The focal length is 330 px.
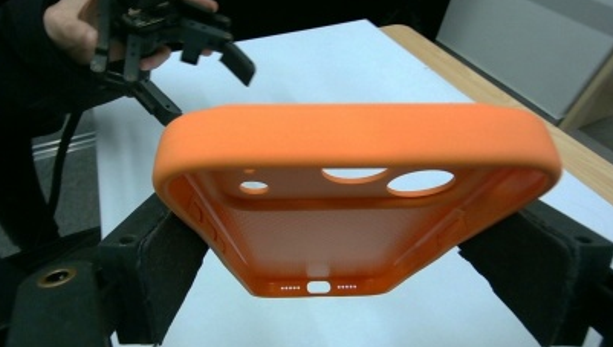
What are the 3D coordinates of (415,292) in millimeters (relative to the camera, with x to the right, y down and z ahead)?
(94, 103, 287)

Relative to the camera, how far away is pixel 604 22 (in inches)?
43.90

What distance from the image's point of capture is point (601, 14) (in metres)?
1.113

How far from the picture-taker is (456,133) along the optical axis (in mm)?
51

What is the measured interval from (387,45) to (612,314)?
59.8cm

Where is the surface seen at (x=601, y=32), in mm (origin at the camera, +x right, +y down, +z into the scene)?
(1002, -478, 1130)

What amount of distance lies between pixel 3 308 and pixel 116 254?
32.8cm

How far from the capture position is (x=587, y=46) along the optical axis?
117.5cm

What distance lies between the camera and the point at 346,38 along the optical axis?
604mm

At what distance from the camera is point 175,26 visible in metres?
0.295

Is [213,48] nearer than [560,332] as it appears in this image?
No

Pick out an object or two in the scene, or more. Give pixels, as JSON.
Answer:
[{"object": "soft orange silicone phone case", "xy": [355, 196]}]

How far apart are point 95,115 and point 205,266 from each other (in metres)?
0.281

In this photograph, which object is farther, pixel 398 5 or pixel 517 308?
pixel 398 5

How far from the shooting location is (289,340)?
25.8cm

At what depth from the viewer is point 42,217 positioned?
49.7 centimetres

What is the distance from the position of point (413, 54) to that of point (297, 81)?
0.247m

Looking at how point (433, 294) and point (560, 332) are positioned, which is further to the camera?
point (433, 294)
